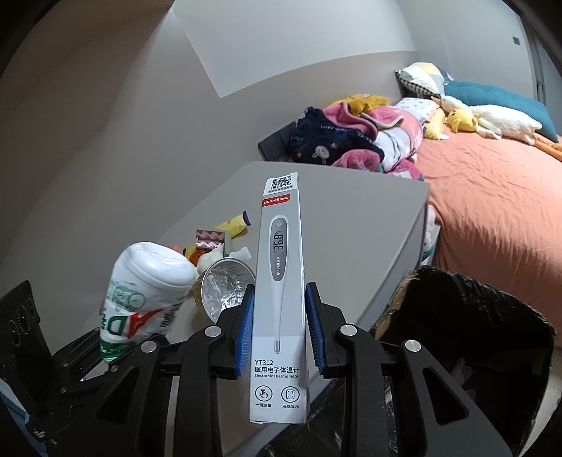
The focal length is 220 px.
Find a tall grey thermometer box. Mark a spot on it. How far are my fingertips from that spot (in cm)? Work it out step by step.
Where the fingertips would meet: pixel (283, 295), depth ~ 12.9 cm
Tall grey thermometer box: pixel (281, 299), depth ~ 10.4 cm
Forward = object depth - fingertip depth = 10.4 - 12.9 = -2.5 cm
Right of the fingertips ~ -0.1 cm
Down from the fingertips ~ -0.5 cm
Straight-line distance = sqrt(forward**2 + right**2 + down**2) = sqrt((-2.5)**2 + (-0.1)**2 + (-0.5)**2) = 2.6 cm
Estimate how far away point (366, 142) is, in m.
0.494
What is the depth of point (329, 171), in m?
0.409
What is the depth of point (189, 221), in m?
0.500
